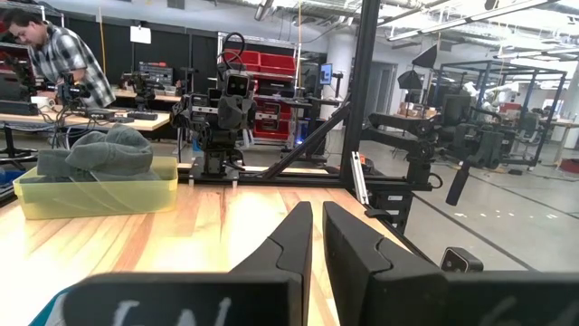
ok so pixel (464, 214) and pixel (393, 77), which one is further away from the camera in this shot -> Pixel (393, 77).
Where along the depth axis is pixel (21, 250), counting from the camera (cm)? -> 41 centimeters.
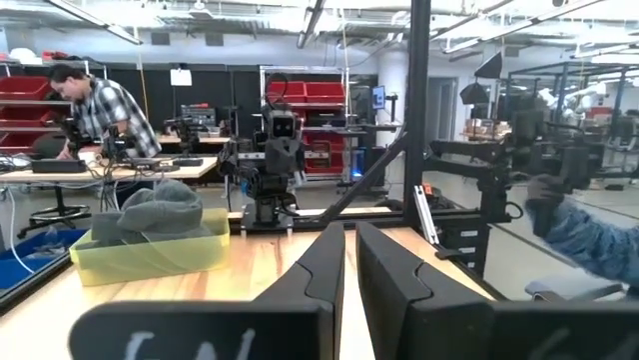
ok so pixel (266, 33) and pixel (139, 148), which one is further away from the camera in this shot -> Pixel (266, 33).
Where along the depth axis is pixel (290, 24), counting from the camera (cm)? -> 470 centimeters.
